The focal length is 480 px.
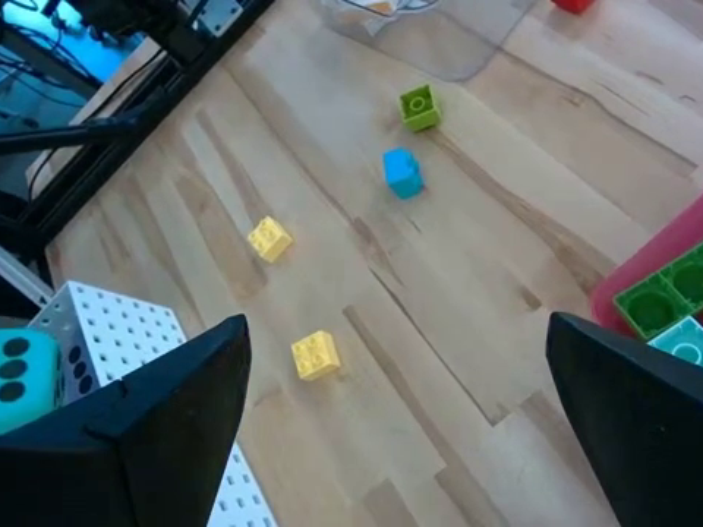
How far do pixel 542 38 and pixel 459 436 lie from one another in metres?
0.348

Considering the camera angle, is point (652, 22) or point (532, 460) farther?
point (652, 22)

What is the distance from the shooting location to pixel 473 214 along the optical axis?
397 millimetres

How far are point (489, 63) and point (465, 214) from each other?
0.494ft

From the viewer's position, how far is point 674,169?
0.333m

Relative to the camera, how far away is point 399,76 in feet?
1.579

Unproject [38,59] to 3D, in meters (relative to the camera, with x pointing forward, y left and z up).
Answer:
(1.447, 0.944, 0.617)

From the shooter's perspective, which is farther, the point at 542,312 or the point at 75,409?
the point at 542,312

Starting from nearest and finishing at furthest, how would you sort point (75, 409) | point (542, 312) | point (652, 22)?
point (75, 409), point (542, 312), point (652, 22)

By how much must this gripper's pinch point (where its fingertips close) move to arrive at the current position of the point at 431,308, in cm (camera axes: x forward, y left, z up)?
(28.1, -5.2, -1.9)

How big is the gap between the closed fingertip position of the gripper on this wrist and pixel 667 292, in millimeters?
250

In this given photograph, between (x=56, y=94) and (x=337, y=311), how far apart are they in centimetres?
290.0

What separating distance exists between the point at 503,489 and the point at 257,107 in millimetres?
475

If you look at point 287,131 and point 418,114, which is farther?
point 287,131

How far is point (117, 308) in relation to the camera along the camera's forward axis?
455 millimetres

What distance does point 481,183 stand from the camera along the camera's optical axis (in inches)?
15.83

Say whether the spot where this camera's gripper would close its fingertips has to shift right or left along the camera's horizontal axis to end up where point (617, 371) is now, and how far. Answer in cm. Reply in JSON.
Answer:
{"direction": "right", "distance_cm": 3.2}

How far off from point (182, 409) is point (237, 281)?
0.435m

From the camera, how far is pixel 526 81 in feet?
1.349

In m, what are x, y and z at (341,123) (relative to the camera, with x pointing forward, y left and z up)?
(0.499, 0.010, 0.147)

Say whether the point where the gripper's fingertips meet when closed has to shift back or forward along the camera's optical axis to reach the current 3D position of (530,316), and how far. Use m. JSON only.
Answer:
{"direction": "forward", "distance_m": 0.241}

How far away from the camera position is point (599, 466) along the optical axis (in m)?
0.087

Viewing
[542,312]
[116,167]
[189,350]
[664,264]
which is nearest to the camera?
[189,350]

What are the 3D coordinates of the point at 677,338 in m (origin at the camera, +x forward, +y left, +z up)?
(0.254, -0.179, -0.041)

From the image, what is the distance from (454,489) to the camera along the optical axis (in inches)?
13.35

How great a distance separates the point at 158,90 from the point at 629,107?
22.41 inches

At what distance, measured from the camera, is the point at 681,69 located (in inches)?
13.82
